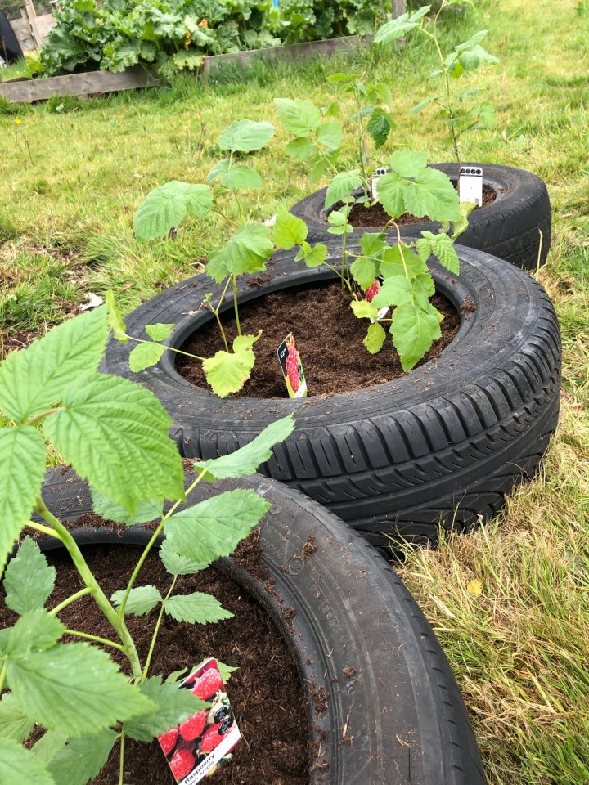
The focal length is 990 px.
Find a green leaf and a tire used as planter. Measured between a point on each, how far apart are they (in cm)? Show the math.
Green leaf: at (74, 689), depth ≈ 72.3 cm
Tire used as planter: at (393, 421), depth ≈ 117.2 cm
Gap across the image ≈ 33.4 cm
Depth gap = 117.2 - 72.3 = 44.9 cm
Straight-line distance = √(gap across the image² + depth gap²) = √(33.4² + 44.9²) = 56.0 cm
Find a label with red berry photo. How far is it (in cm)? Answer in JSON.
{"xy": [292, 368], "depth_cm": 132.2}
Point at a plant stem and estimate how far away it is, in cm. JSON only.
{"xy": [93, 585], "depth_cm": 81.7}
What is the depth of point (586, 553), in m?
1.224
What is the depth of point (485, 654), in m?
1.114
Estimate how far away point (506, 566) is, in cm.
121.4
